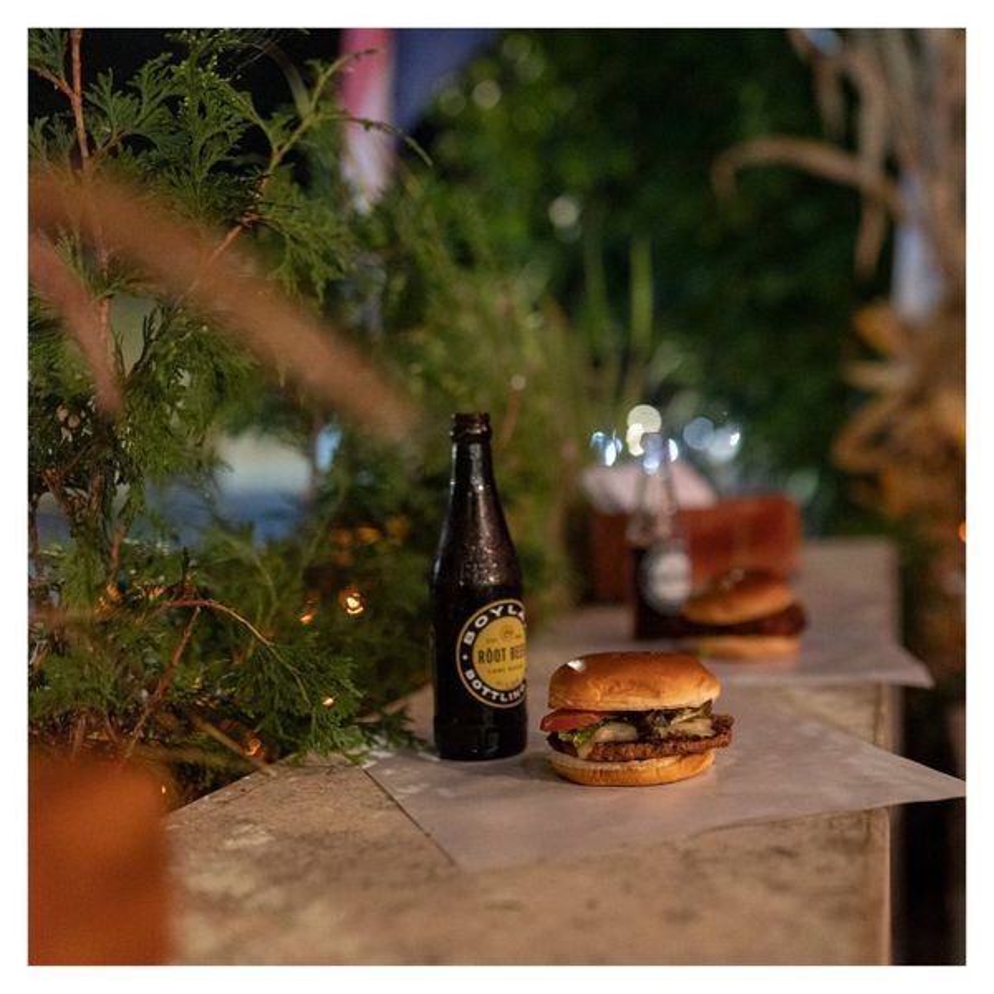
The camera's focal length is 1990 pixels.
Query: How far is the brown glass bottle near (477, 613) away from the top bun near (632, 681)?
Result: 0.11 metres.
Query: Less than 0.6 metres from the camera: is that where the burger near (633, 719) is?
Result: Nope.
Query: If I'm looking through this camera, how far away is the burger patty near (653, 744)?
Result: 1.28 metres.
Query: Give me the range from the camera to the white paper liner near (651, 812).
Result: 1.24 metres.
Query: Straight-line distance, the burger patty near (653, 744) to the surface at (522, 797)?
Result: 0.09 metres.
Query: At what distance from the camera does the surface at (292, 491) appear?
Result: 1.66 metres.
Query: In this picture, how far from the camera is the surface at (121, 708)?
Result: 1.26 metres.
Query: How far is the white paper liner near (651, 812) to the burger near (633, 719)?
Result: 0.08 metres.
